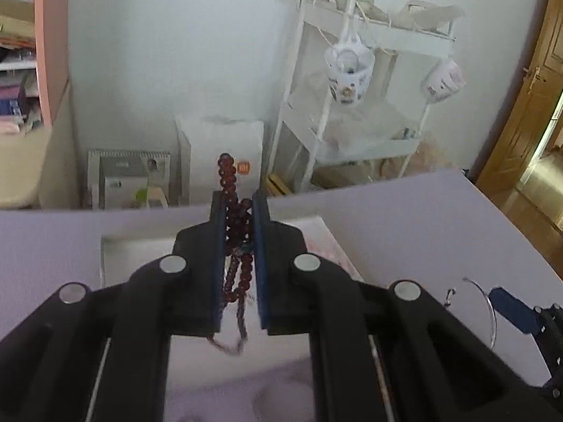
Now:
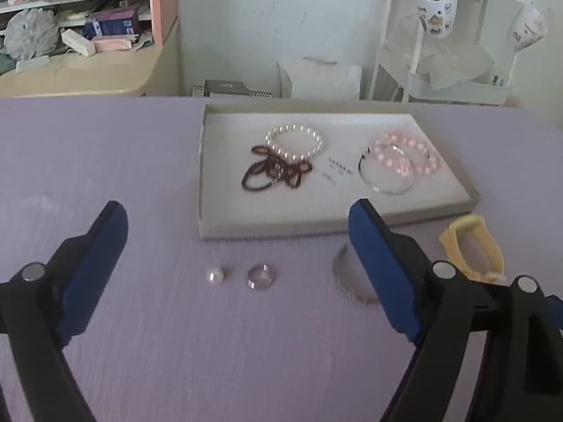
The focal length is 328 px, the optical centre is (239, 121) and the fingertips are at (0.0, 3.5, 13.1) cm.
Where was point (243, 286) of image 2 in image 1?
out of view
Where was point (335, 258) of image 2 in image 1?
[254, 399]
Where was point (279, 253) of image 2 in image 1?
[200, 403]
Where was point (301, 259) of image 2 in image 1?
[221, 404]
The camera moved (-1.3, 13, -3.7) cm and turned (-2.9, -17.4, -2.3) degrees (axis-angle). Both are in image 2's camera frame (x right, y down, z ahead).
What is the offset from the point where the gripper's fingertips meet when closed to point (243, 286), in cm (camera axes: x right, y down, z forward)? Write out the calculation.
Match in image 1: out of view, so can't triangulate
Depth ~ 23.7 cm
Right of the camera ~ 0.3 cm
Down from the camera ~ 13.1 cm
From the fingertips = (right, down, depth) - fingertips = (0.3, 13.1, 23.7) - (0.0, 3.5, 13.1) = (0.3, 9.6, 10.6) cm
If I closed now, would that point be between the fingertips? no
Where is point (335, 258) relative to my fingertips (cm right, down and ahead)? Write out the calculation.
Match in image 1: (254, 399)
Lens distortion: too large to triangulate
Depth ~ 25.6 cm
Right of the camera ~ 8.3 cm
Down from the camera ~ 11.8 cm
From the fingertips = (right, down, depth) - fingertips = (8.3, 11.8, 25.6) - (0.0, 3.5, 13.1) = (8.3, 8.3, 12.5) cm
If I closed now, would that point be between the fingertips? no
